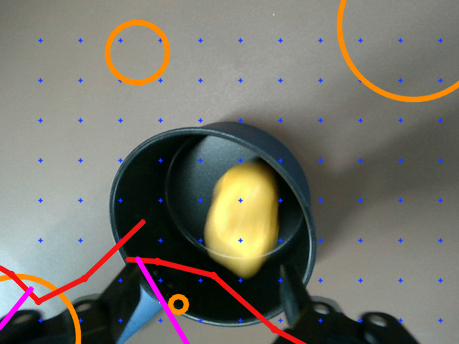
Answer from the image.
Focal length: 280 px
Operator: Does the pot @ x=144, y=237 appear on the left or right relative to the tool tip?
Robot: left
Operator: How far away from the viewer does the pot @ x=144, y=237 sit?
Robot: approximately 26.3 centimeters
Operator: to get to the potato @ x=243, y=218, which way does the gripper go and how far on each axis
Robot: right 2.2 centimeters / up 1.4 centimeters / forward 6.9 centimeters
